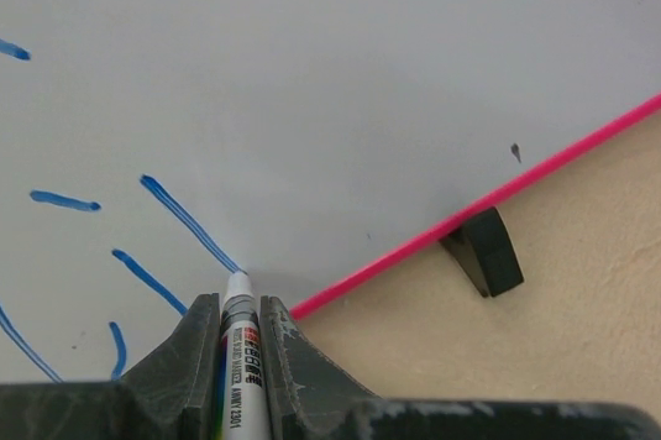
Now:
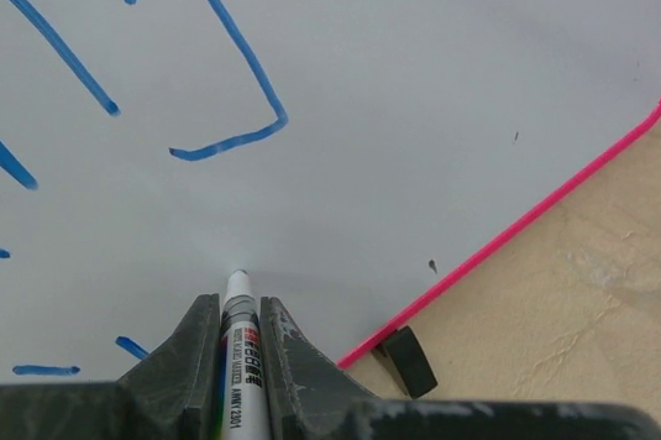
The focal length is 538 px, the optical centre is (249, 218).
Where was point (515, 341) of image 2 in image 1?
[612, 224]
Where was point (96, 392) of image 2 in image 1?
on the gripper
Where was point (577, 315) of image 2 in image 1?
out of view
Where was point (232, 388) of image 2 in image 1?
on the gripper
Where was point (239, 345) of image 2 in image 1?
on the gripper
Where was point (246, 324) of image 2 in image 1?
on the gripper
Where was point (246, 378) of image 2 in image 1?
on the gripper
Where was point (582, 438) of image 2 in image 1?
on the gripper
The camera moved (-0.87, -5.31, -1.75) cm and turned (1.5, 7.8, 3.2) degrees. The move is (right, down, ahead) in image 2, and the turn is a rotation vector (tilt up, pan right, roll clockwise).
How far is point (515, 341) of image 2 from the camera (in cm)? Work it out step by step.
Match in image 1: (612, 224)
Lens distortion: small
With the camera's turn undone = (612, 224) rotated by (-1.5, -7.8, -3.2) degrees = (514, 220)
Disparity in y = 220 - 341 = -121 px
Pixels from centre = 220 - 218 = 2 px
Depth = (focal length × move down - pixels from centre × move ahead) / disparity = (538 × (-5.31) - 2 × (-1.75)) / (-121) = (-2856.78 - (-3.5)) / (-121) = -2853.28 / (-121) = 23.6 cm
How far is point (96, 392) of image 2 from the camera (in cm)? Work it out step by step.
Match in image 1: it moves with the camera, so can't triangulate
Depth ≈ 3.5 cm
